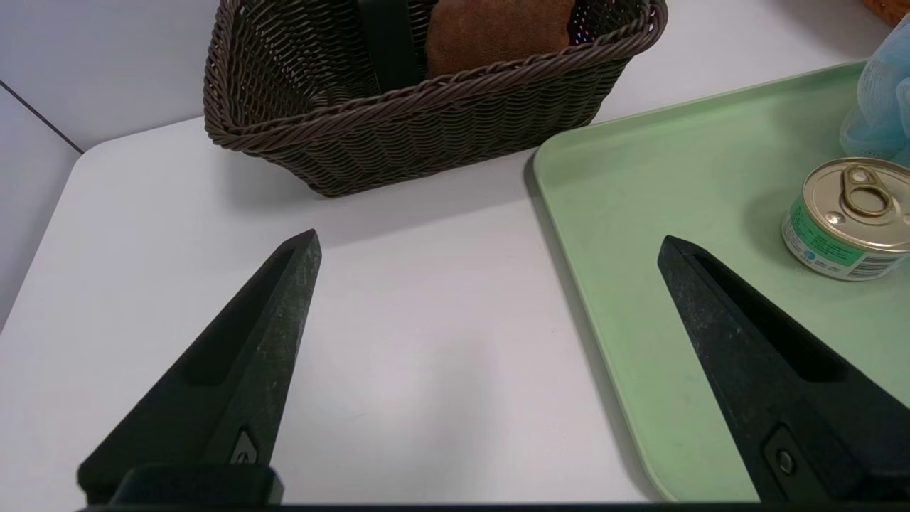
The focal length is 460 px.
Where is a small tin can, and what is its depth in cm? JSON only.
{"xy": [844, 228], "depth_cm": 24.5}
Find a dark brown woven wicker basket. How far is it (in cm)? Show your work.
Location: (343, 137)
Edges: (204, 98), (602, 98)
Size in the image = 602 - 204 = 398 px
Real size: about 27.0 cm
Distance from the camera = focal length * real size / size in the image = 460 * 27.0 / 398 = 31.2 cm
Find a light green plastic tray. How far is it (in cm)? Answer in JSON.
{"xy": [690, 171], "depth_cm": 32.7}
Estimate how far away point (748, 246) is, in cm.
28.7
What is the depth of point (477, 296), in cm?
30.2
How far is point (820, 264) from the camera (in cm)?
26.2
